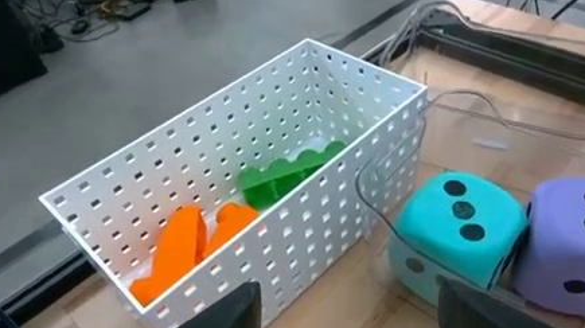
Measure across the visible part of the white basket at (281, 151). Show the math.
Physical size ≈ 18.5 cm
Edge pixels: (204, 98), (313, 281)
Size in pixels = √((313 − 204)² + (281 − 98)²) = 213 px
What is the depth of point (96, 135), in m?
1.974
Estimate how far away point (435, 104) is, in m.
0.546
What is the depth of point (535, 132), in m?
0.498
